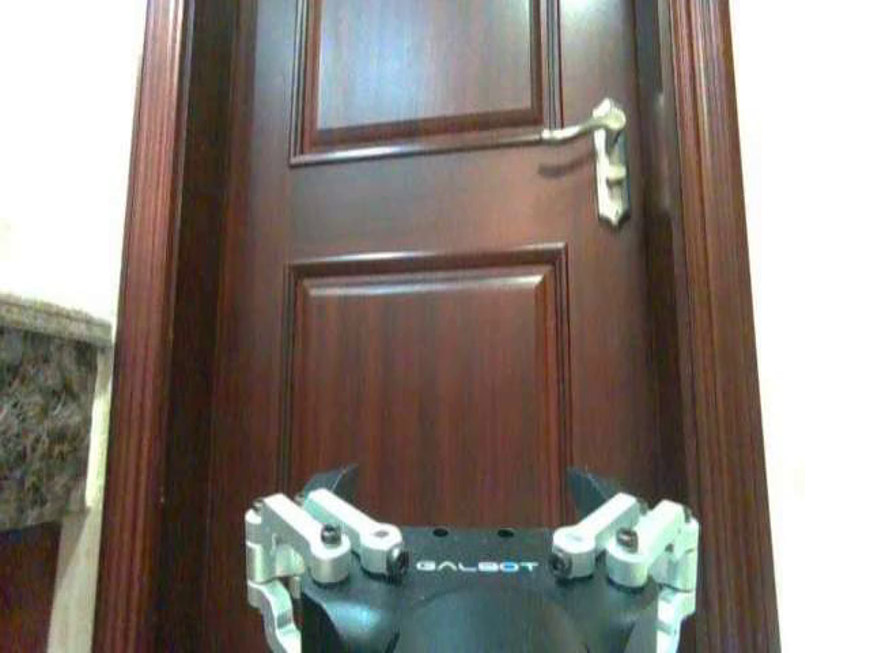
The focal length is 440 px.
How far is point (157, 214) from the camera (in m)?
0.645
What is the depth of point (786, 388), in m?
0.508
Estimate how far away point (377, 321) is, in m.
0.691
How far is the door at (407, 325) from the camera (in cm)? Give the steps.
True size ≈ 66.7 cm
Edge pixels: (218, 325), (647, 325)
Size in pixels = 647 - 218 = 429 px
Depth = focal length * true size / size in pixels = 440 * 66.7 / 429 = 68.4 cm
